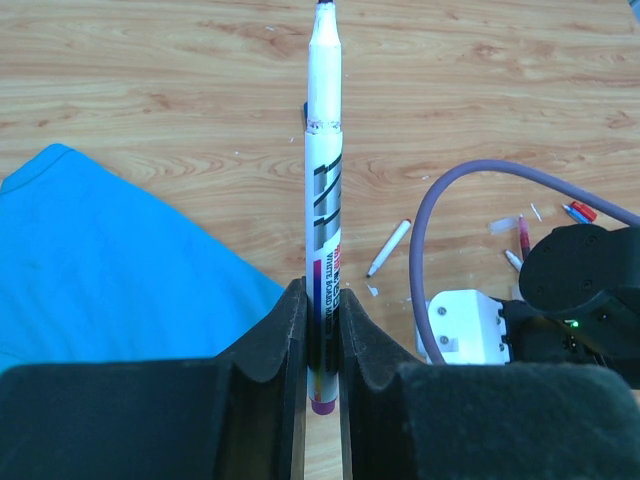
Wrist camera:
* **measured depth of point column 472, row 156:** 19.7 inches
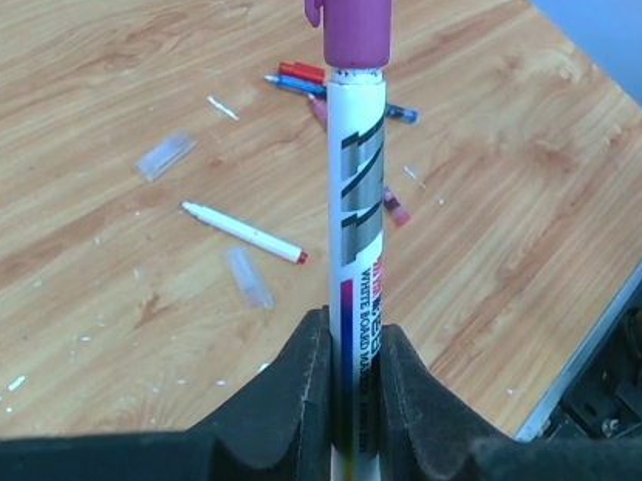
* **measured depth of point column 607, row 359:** 16.3 inches
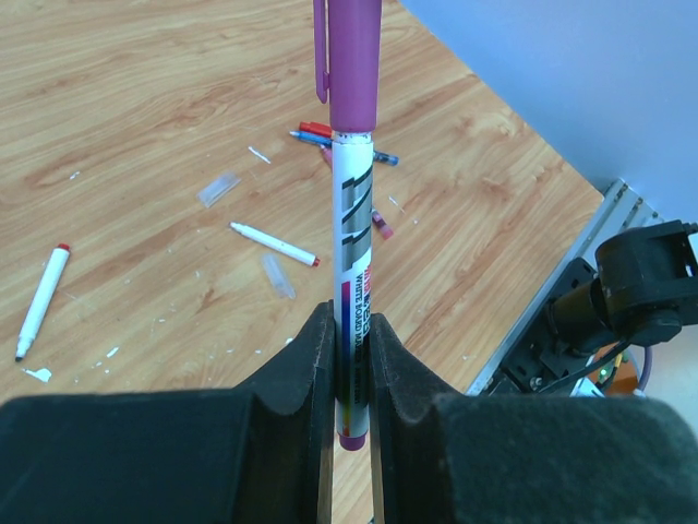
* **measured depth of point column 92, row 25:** 16.3 inches
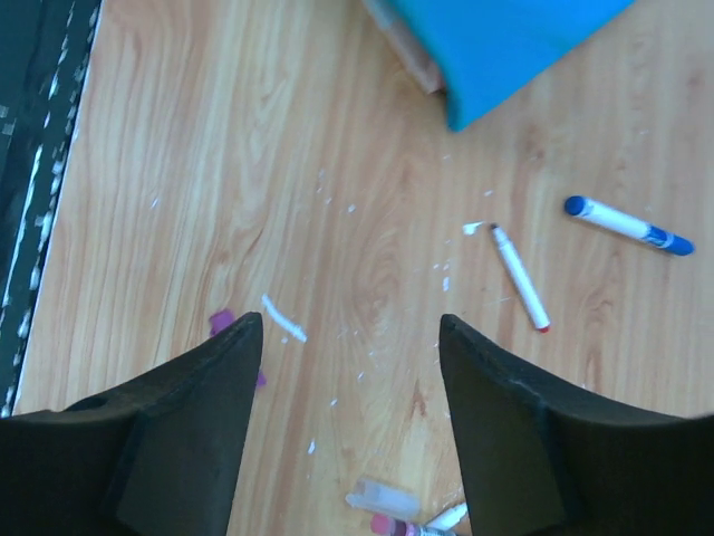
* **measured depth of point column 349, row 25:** 9.9 inches
